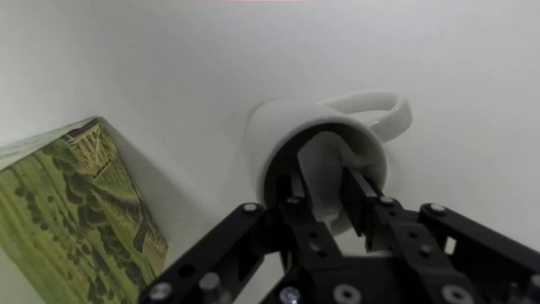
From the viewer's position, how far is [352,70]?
0.829ft

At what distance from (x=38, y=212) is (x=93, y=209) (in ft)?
0.142

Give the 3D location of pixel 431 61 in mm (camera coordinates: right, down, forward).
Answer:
(134, -77, 261)

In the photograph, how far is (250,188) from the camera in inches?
10.87

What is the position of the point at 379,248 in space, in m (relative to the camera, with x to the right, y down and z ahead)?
(0.045, 0.040, 0.129)

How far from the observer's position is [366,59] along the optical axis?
0.825 ft

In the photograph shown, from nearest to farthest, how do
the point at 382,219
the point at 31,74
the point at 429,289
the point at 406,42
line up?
1. the point at 429,289
2. the point at 382,219
3. the point at 31,74
4. the point at 406,42

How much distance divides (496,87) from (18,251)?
1.167ft

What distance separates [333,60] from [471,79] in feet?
0.425

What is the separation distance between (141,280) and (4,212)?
0.111 meters

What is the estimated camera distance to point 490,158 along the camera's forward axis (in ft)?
1.001

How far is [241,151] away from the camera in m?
0.262

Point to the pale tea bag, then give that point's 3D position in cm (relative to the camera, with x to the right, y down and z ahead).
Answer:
(323,158), at (3.1, 0.3, 18.7)

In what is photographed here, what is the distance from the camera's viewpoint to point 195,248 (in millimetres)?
97

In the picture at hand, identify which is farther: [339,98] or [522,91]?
[522,91]

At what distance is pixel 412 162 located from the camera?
29.2cm

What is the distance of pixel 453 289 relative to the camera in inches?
3.04

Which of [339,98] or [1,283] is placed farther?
[339,98]
